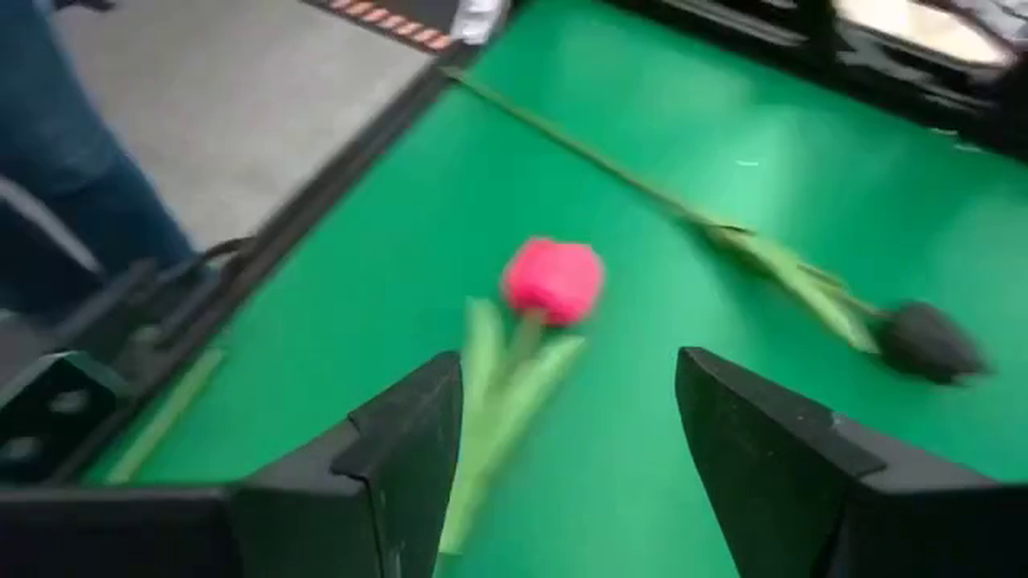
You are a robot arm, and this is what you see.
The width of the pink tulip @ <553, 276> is 4.5 cm.
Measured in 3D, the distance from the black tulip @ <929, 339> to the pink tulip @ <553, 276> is 18.1 cm.
